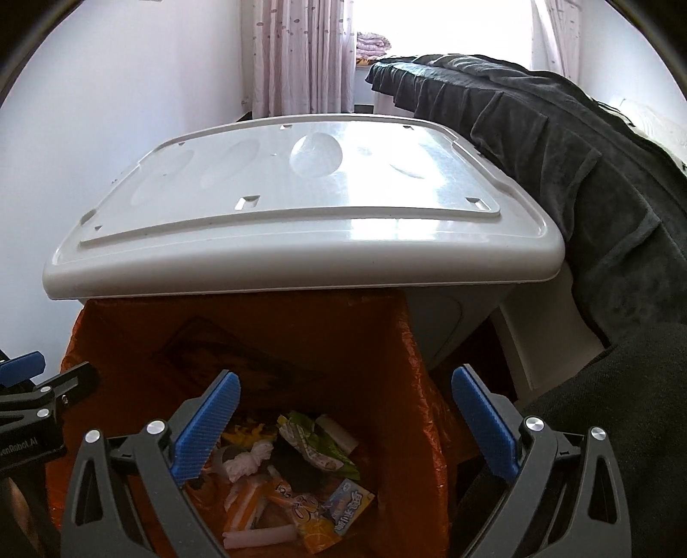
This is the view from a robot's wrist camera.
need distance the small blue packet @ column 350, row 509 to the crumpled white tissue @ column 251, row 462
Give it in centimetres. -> 16.6 cm
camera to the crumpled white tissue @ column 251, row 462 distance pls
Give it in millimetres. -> 329 mm
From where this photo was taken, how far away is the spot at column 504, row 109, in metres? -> 0.289 m
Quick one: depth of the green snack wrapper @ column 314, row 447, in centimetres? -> 32.3 cm
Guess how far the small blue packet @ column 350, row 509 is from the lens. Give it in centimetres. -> 29.1 cm
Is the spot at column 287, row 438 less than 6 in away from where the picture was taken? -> no
